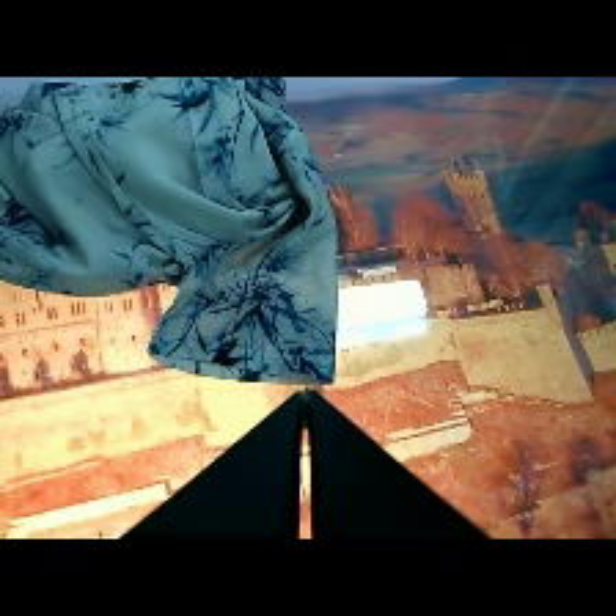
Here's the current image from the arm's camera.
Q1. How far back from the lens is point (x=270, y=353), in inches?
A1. 21.6 in.

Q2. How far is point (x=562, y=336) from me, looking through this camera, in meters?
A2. 0.612 m.

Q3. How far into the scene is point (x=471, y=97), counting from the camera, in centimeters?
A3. 70.5 cm.

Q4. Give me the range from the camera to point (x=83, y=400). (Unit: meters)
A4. 0.507 m.

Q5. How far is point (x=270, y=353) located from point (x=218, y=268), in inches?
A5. 3.4 in.

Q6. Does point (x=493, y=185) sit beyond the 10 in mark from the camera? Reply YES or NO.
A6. YES.

